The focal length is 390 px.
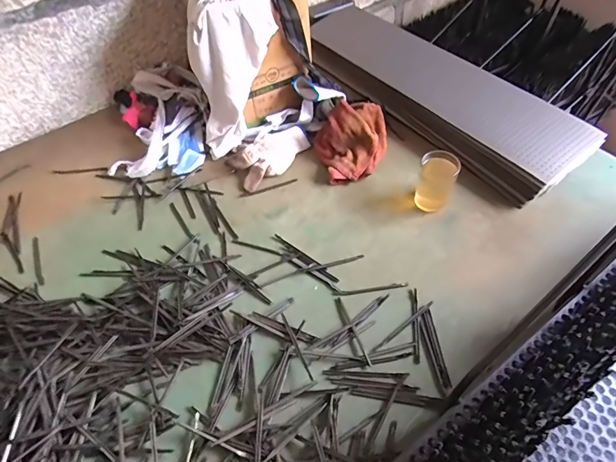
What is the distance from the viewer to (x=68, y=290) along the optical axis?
0.590 metres

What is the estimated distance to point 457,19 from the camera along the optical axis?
1240 millimetres

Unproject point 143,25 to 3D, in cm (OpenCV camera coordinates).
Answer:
(-34.9, -43.5, 82.0)

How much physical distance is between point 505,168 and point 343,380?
40.8 cm

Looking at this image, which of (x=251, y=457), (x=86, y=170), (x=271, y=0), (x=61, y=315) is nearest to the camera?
(x=251, y=457)

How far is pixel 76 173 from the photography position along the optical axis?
74.7 centimetres

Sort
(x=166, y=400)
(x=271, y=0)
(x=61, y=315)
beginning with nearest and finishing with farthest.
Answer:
(x=166, y=400) → (x=61, y=315) → (x=271, y=0)

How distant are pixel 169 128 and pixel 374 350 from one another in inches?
22.08

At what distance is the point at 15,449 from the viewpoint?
0.427m

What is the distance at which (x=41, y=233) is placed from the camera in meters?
0.661

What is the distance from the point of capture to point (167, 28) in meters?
0.862

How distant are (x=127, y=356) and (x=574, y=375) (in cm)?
50.4

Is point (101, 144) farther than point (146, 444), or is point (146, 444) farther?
point (101, 144)

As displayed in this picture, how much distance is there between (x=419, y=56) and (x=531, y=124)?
292mm

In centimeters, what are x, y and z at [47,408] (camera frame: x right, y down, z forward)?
(-31.0, 21.1, 46.3)

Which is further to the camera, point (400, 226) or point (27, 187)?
point (27, 187)

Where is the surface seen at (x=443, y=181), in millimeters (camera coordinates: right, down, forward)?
(199, -73, 571)

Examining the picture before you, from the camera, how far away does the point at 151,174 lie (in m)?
0.715

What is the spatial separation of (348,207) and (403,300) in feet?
0.606

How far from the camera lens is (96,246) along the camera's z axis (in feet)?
2.090

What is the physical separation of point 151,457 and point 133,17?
805 millimetres

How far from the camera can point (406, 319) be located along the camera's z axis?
0.515 m

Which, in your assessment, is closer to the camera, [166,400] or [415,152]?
[166,400]
